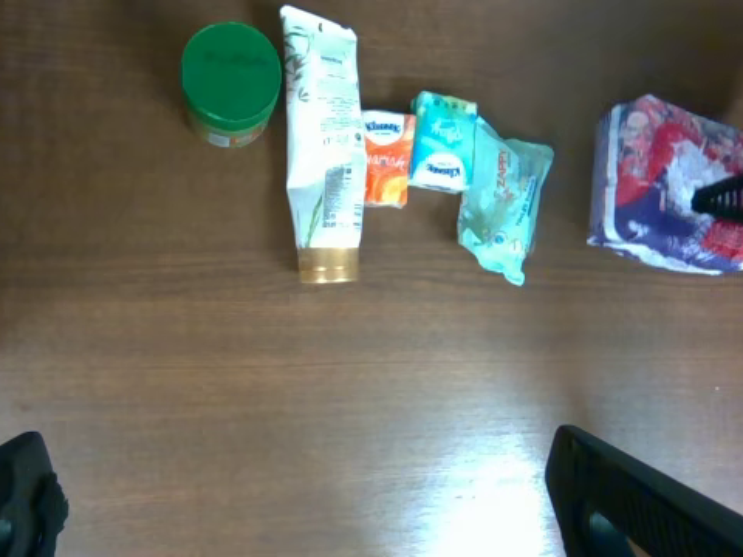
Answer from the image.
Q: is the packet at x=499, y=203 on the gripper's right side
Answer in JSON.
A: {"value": true}
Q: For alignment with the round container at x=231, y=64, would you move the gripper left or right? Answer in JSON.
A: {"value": "left"}
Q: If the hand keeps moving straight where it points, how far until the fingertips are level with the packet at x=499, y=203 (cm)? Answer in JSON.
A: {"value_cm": 32.6}
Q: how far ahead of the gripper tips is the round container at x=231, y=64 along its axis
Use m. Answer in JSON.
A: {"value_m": 0.286}
